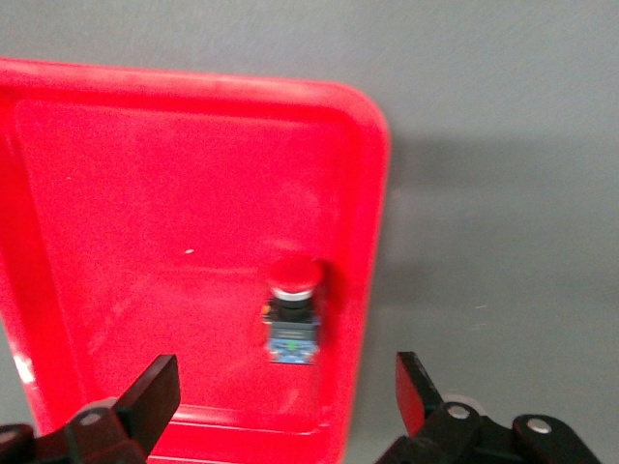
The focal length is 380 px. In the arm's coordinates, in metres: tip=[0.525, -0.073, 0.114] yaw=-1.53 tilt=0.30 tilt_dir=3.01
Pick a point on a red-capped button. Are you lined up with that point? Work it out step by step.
Red-capped button: at (293, 275)
Where the gripper would land: (305, 269)
Error right in the image ≈ -0.008 m
Error up in the image ≈ -0.004 m
Image right, in the arm's axes = (cos(yaw), sin(yaw)) = (cos(-1.53), sin(-1.53)) = (0.041, -0.999)
Image up, in the arm's axes = (-sin(yaw), cos(yaw)) = (0.999, 0.041)
Move = error right * image right + error up * image up = -0.008 * (0.041, -0.999) + (-0.004) * (0.999, 0.041) = (-0.004, 0.008) m
New position = tip + move = (0.525, -0.073) + (-0.004, 0.008) = (0.521, -0.065) m
Length of the move = sqrt((-0.004)^2 + 0.008^2) = 0.009 m
Lined up (within 0.02 m)? 0.009 < 0.02, so yes
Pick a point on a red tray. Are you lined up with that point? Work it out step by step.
Red tray: at (156, 188)
Where the gripper would land: (305, 269)
Error right in the image ≈ -0.103 m
Error up in the image ≈ 0.055 m
Image right, in the arm's axes = (cos(yaw), sin(yaw)) = (cos(-1.53), sin(-1.53)) = (0.041, -0.999)
Image up, in the arm's axes = (-sin(yaw), cos(yaw)) = (0.999, 0.041)
Move = error right * image right + error up * image up = -0.103 * (0.041, -0.999) + 0.055 * (0.999, 0.041) = (0.051, 0.105) m
New position = tip + move = (0.525, -0.073) + (0.051, 0.105) = (0.576, 0.032) m
Length of the move = sqrt(0.051^2 + 0.105^2) = 0.117 m
Lined up (within 0.02 m)? 0.117 >= 0.02, so no
